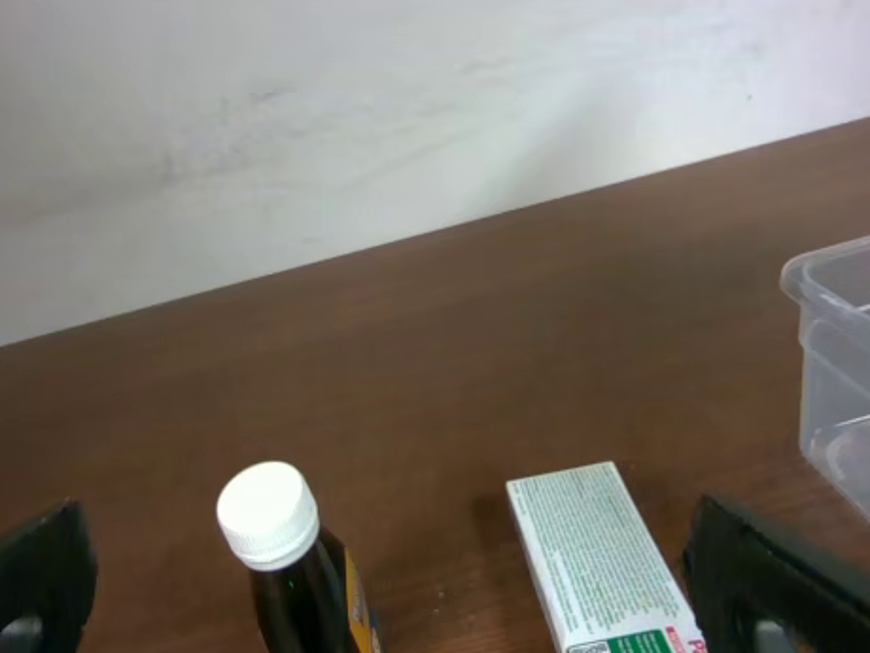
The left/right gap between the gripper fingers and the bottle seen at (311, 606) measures 2.5 centimetres left.
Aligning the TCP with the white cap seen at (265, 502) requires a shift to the left.
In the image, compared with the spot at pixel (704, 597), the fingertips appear higher.
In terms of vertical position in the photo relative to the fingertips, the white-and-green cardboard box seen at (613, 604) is further down.
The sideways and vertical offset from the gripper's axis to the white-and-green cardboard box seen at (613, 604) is 8.3 centimetres right and 12.6 centimetres down.
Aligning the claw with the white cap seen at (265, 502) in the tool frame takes 3.6 centimetres left and 5.2 centimetres down.
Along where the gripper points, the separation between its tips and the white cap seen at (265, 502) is 6.1 centimetres.
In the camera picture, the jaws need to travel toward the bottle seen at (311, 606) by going down.
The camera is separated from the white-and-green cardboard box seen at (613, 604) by 22.9 centimetres.
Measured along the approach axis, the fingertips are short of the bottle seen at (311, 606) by 5.7 centimetres.
